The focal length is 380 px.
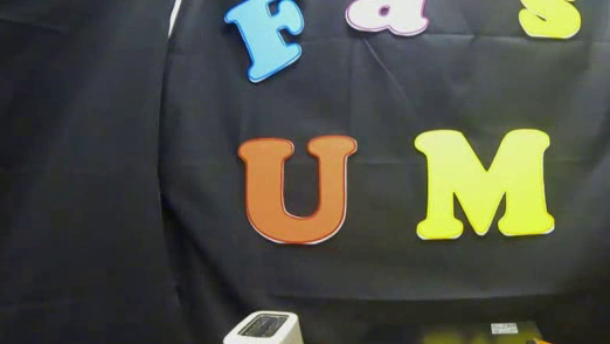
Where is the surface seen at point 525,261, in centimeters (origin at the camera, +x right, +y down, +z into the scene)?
(48.6, 23.4, 71.2)

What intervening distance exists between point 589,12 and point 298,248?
41.05 inches

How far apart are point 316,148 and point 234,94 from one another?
0.971 feet

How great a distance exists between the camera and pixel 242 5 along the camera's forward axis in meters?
1.021

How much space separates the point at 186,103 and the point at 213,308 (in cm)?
61.1

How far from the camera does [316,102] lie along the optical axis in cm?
93.0

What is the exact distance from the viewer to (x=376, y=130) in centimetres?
88.0

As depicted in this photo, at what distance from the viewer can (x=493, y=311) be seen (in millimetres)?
714

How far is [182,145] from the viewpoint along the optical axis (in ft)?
3.168

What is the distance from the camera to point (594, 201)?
2.212 ft

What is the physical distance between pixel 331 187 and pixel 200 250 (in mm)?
395

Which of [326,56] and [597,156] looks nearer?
[597,156]

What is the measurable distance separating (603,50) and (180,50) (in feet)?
3.840

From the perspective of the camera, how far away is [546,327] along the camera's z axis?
666 mm

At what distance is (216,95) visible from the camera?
0.994 m

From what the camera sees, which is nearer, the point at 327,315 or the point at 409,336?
the point at 409,336

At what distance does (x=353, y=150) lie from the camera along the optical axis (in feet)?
2.900

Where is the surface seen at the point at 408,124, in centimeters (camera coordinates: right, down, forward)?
(24.2, -13.0, 85.9)

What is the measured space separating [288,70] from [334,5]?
0.241m

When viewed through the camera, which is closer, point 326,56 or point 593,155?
point 593,155

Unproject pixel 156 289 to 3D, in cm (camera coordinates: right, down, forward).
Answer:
(-40.7, 31.7, 86.9)

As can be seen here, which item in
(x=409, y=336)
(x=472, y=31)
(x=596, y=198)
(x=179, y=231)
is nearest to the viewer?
(x=409, y=336)

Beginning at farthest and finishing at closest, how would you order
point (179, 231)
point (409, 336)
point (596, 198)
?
point (179, 231), point (596, 198), point (409, 336)
